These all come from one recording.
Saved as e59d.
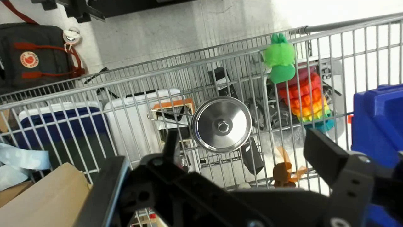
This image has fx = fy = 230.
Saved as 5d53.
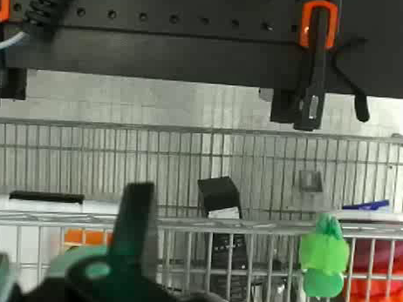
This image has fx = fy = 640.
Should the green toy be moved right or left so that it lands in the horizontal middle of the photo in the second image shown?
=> Left
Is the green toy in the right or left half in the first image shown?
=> Right
